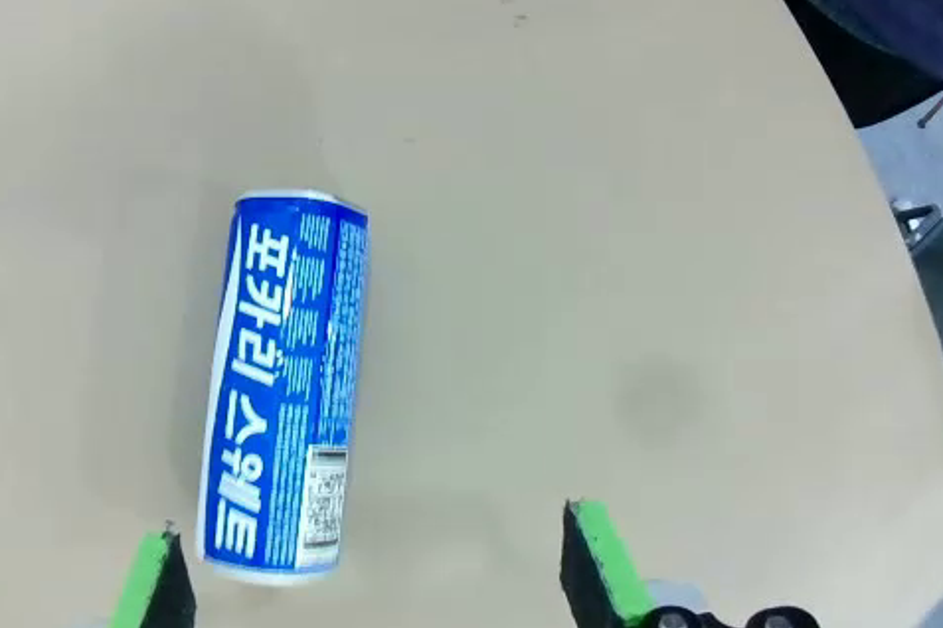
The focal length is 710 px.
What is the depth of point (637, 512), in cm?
29.8
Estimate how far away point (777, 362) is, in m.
0.320
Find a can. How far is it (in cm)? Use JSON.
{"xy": [283, 388], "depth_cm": 22.6}
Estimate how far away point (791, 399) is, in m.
0.319
